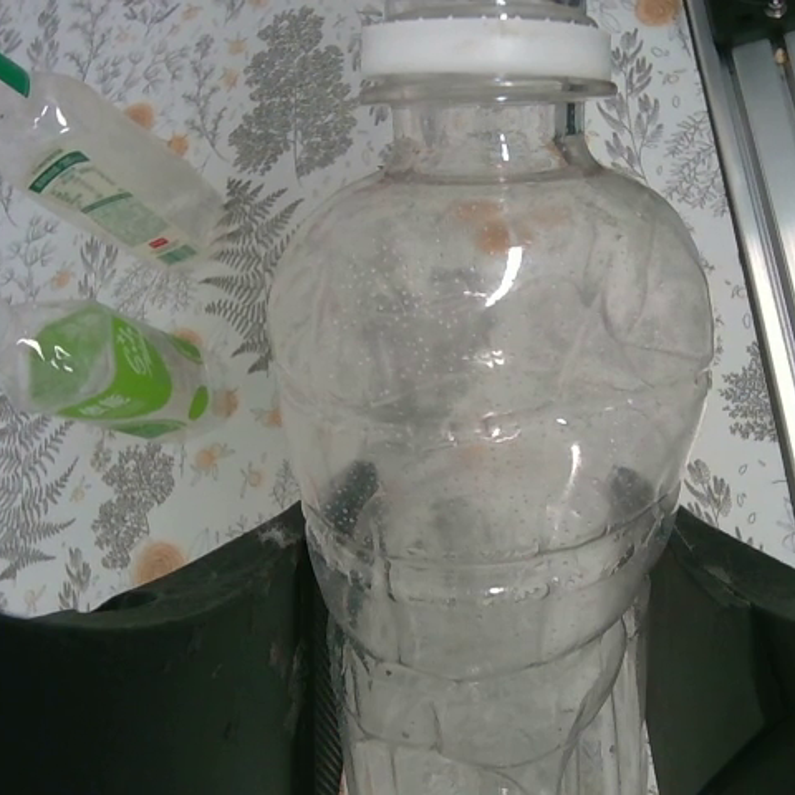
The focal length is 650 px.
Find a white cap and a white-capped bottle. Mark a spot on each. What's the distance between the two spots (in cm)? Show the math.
White cap: pixel (497, 45), depth ~ 6.7 cm
White-capped bottle: pixel (73, 360), depth ~ 32.2 cm
Gap across the image ~ 21.0 cm
Depth gap = 32.2 - 6.7 = 25.5 cm
Total distance = sqrt(gap across the image**2 + depth gap**2) = sqrt(21.0**2 + 25.5**2) = 33.0 cm
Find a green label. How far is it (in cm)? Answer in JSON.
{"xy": [4, 65], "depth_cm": 32.0}
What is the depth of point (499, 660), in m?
0.078
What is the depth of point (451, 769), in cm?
8.4
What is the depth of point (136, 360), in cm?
35.3
